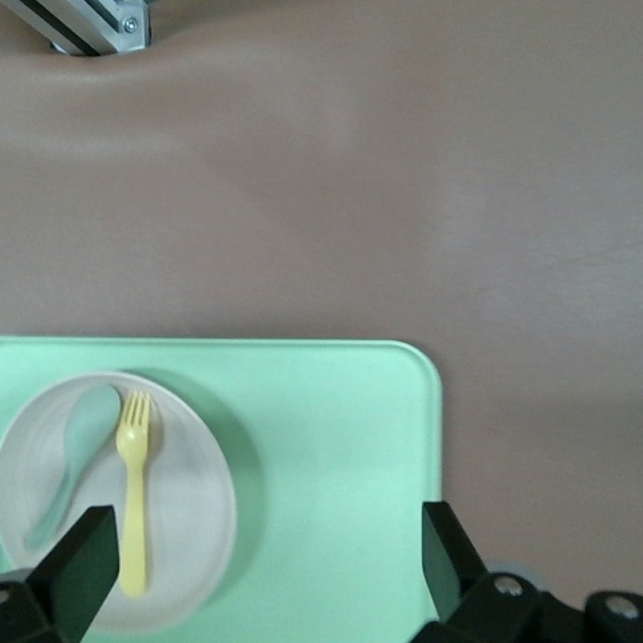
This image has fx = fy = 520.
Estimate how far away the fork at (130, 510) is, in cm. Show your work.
Real size ≈ 16.0 cm
Opposite edges: (128, 593), (134, 391)
Size in the image = sqrt((134 - 128)^2 + (593 - 391)^2) = 202 px
Depth = focal length * real size / size in the image = 520 * 16.0 / 202 = 41.2 cm
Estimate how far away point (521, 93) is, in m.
0.35
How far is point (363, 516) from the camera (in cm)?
37.5
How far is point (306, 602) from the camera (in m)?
0.38
